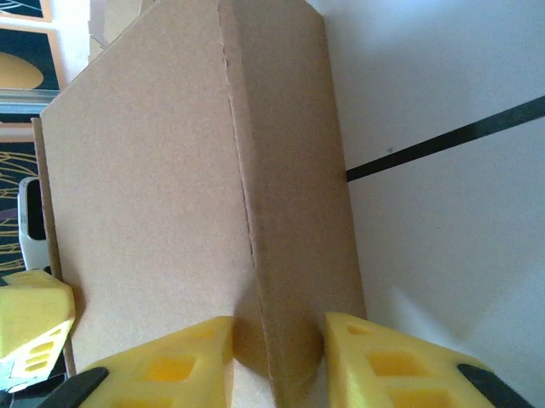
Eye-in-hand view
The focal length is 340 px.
How far back from the lens is the point at (521, 298)? I need it in cm.
Answer:
7.6 centimeters.
Is distance camera to the point at (129, 286) smaller than 6.5 centimeters? Answer yes or no.
Answer:
No.
Looking at this photo, what's the depth of the point at (382, 163)? I need it in cm.
Answer:
10.6 centimeters.
